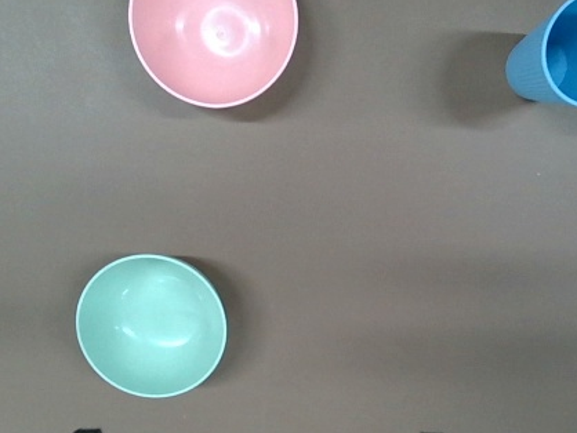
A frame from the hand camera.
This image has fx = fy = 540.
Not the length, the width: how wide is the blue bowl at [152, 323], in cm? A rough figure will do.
13 cm.
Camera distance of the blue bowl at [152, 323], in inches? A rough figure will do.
21 in.
